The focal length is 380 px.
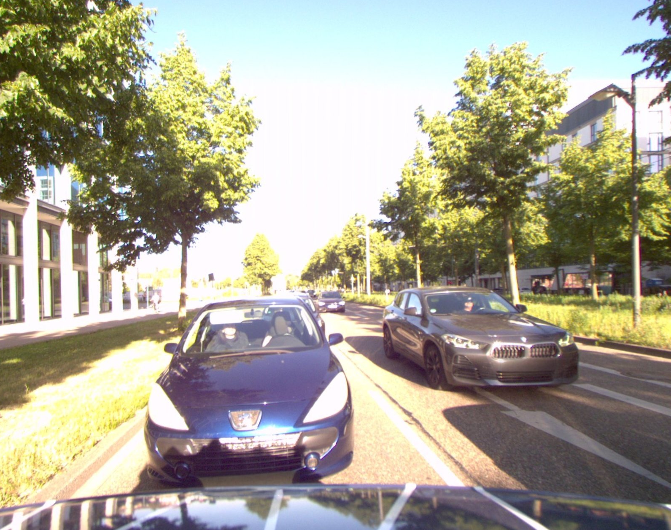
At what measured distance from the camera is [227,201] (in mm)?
12879

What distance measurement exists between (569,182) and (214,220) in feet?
79.6

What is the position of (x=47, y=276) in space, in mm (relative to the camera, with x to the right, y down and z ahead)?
(-22280, 819, 26785)

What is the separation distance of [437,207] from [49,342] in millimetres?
20921

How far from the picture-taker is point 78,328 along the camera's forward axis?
17236 millimetres

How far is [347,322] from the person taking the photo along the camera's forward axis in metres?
18.2

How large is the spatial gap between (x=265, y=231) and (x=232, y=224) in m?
48.4

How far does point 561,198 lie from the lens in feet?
94.2

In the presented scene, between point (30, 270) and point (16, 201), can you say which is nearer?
point (16, 201)

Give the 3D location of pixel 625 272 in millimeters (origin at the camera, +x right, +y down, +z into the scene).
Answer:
(38260, 1314, 58050)

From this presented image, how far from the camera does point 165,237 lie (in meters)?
13.8

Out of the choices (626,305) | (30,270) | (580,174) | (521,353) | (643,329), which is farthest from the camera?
(580,174)

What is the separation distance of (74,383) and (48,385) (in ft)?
1.53

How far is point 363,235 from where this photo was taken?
4347cm

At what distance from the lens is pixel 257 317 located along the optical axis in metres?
4.41

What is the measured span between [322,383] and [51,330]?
60.9 feet

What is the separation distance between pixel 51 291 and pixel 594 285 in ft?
125

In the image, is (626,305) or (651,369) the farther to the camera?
(626,305)

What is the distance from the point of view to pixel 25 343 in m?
12.2

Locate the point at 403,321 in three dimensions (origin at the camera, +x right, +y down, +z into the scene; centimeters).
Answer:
(110, 97, 665)

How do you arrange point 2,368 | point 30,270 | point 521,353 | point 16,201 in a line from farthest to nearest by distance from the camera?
1. point 30,270
2. point 2,368
3. point 16,201
4. point 521,353

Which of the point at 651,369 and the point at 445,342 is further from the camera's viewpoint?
the point at 651,369

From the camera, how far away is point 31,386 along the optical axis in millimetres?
6090
